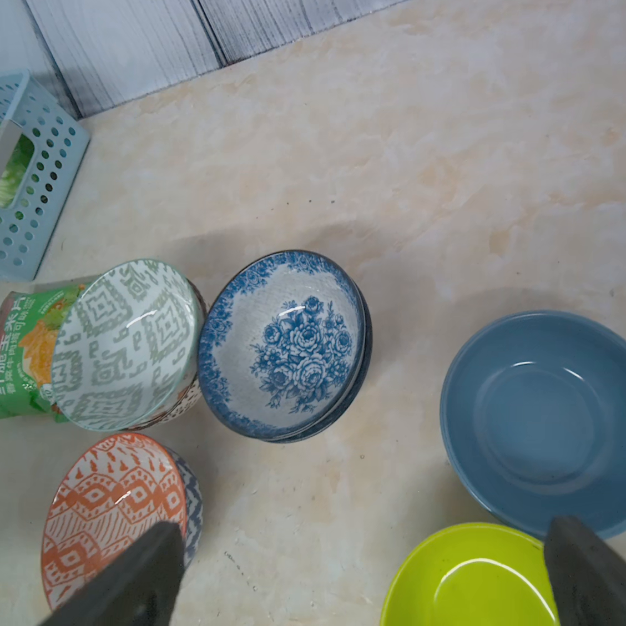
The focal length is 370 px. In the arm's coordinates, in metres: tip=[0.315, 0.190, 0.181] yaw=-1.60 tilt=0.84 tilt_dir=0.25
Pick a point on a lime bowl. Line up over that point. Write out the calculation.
Lime bowl: pixel (465, 584)
Going straight down, the gripper lands at: (434, 476)
Gap right in the picture ≈ 0.016 m
Gap up in the picture ≈ -0.053 m
Picture right, in the arm's axes = (cos(yaw), sin(yaw)) = (cos(-1.60), sin(-1.60)) = (-0.029, -1.000)
Picture up, in the arm's axes = (-sin(yaw), cos(yaw)) = (1.000, -0.029)
Move = gap right · picture right + gap up · picture up = 0.016 · (-0.029, -1.000) + (-0.053) · (1.000, -0.029) = (-0.053, -0.014) m
Goal = tip + move = (0.315, 0.190) + (-0.053, -0.014) = (0.262, 0.176) m
Distance to move = √((-0.053)² + (-0.014)²) = 0.055 m
Lined up already (within 0.02 m)? 0.055 ≥ 0.02, so no
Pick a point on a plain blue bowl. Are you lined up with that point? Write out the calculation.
Plain blue bowl: pixel (556, 420)
Going straight down, the gripper lands at: (434, 476)
Gap right in the picture ≈ 0.078 m
Gap up in the picture ≈ 0.032 m
Picture right, in the arm's axes = (cos(yaw), sin(yaw)) = (cos(-1.60), sin(-1.60)) = (-0.029, -1.000)
Picture up, in the arm's axes = (-sin(yaw), cos(yaw)) = (1.000, -0.029)
Move = gap right · picture right + gap up · picture up = 0.078 · (-0.029, -1.000) + 0.032 · (1.000, -0.029) = (0.030, -0.079) m
Goal = tip + move = (0.315, 0.190) + (0.030, -0.079) = (0.345, 0.111) m
Distance to move = √(0.030² + (-0.079)²) = 0.085 m
Lined up (within 0.02 m)? 0.085 ≥ 0.02, so no
